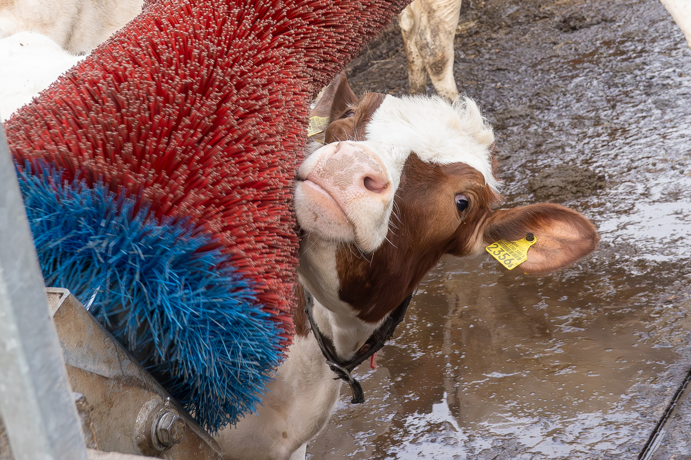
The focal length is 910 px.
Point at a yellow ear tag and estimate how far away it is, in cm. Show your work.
Location: (512, 251)
Opposite edges: (492, 256), (536, 241)
Size in the image = sqrt((536 - 492)^2 + (256 - 241)^2) = 46 px
Real size: about 6.5 cm
Depth = focal length * real size / size in the image = 910 * 6.5 / 46 = 128.6 cm
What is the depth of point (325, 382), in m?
1.311
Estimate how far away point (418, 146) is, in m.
1.099
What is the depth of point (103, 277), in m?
0.819
